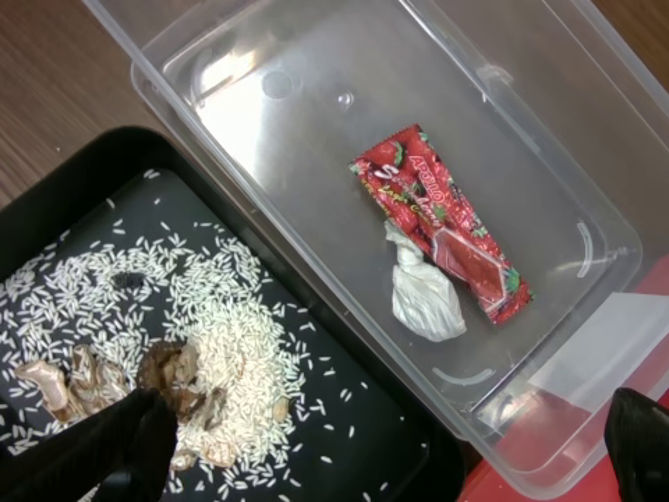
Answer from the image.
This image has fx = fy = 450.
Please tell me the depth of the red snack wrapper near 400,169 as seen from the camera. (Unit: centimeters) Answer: Estimated at 28.1 cm.
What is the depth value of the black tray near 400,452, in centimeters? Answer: It's roughly 27.7 cm from the lens.
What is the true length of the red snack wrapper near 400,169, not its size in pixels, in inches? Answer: I make the red snack wrapper near 400,169 about 5.3 in.
